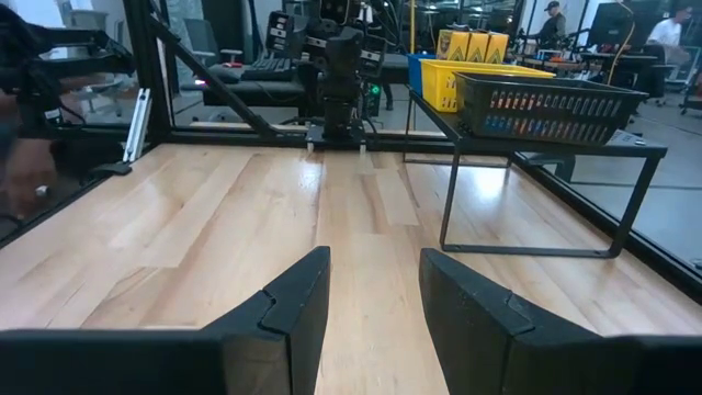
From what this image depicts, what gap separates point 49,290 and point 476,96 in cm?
43.7

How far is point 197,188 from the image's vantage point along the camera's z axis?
1.761 ft

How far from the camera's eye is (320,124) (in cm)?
81.1

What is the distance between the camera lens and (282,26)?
1.735 ft

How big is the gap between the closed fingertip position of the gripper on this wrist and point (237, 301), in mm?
255

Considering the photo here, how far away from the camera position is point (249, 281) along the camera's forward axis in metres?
0.350

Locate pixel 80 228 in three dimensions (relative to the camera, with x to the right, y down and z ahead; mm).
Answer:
(-321, 35, 421)

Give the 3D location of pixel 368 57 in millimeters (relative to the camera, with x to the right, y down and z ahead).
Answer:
(30, -213, 532)

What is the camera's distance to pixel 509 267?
391 mm

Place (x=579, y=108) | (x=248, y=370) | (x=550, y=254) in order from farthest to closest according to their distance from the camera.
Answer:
(x=550, y=254) > (x=579, y=108) > (x=248, y=370)

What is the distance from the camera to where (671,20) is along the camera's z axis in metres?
3.450

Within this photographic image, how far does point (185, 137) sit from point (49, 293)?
0.463 m

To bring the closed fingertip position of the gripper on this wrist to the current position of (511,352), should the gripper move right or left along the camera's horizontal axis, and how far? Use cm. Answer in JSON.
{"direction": "right", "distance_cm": 1.7}

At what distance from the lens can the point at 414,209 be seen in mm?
511

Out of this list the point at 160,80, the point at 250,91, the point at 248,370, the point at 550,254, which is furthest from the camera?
the point at 250,91

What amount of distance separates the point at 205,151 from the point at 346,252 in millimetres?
423

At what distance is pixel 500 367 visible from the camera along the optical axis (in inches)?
2.42

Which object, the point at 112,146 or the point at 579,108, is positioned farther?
the point at 112,146

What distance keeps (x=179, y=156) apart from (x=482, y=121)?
0.547 meters

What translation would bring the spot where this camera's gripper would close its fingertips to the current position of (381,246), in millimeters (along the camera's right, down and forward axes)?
(29, 37, 308)

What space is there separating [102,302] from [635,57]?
4.645 m

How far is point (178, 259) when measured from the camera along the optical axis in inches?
14.86

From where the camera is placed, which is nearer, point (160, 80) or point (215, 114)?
point (160, 80)

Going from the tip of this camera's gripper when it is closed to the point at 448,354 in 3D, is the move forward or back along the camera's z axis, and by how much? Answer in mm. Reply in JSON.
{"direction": "back", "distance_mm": 25}

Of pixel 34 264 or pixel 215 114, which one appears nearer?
pixel 34 264

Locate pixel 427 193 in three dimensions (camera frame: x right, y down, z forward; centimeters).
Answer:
(12.6, -0.9, 56.1)

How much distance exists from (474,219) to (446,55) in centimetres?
26.5
